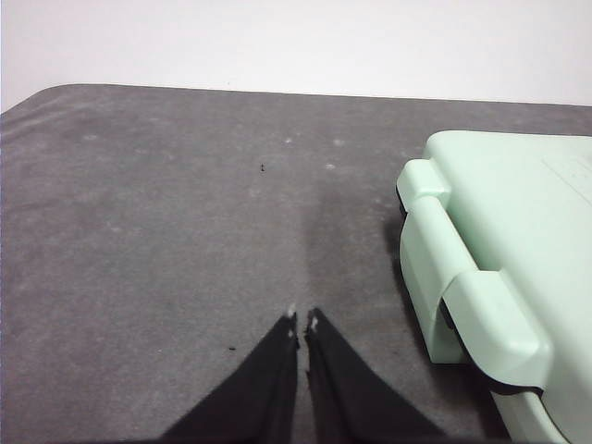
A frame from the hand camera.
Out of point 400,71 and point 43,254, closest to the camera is point 43,254.
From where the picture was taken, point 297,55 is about 65.6 cm away.
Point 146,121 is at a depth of 55.4 cm.
